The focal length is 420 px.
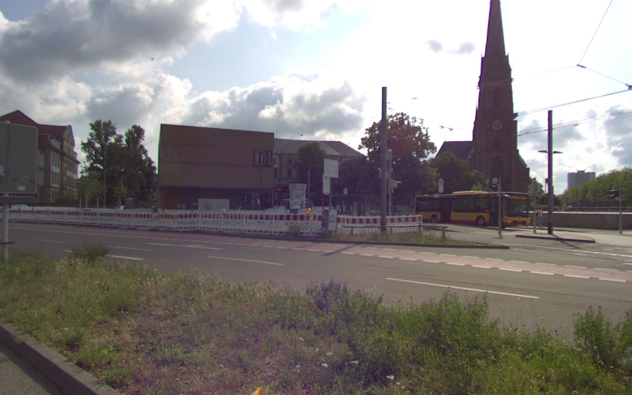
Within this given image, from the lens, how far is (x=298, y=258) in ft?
40.2

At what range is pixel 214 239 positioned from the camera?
19.9m

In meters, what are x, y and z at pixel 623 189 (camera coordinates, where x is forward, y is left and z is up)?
(30.20, -22.24, 0.55)

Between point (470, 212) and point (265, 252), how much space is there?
25616mm

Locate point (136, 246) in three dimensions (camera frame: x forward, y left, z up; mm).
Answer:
(16451, 7007, -1857)

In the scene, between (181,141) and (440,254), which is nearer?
(440,254)

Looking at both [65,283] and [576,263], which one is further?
[576,263]

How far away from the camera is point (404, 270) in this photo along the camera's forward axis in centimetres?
1020

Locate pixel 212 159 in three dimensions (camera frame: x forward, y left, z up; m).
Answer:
(33.54, 8.26, 2.93)

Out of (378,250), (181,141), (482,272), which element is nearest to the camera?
(482,272)

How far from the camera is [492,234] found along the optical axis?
26703mm

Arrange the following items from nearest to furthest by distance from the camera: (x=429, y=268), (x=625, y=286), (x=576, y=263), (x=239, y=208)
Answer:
1. (x=625, y=286)
2. (x=429, y=268)
3. (x=576, y=263)
4. (x=239, y=208)

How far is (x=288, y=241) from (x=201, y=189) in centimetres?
1797

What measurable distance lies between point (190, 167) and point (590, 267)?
2797 cm

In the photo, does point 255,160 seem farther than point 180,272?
Yes

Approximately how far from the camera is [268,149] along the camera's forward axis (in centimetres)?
3523

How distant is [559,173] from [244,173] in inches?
880

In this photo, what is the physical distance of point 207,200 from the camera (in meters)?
36.8

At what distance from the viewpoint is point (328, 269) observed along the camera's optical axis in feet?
33.8

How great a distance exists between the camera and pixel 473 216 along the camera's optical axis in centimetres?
3422

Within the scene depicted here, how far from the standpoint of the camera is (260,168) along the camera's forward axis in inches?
1376

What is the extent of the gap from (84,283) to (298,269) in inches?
180

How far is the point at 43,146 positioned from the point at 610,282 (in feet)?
43.3
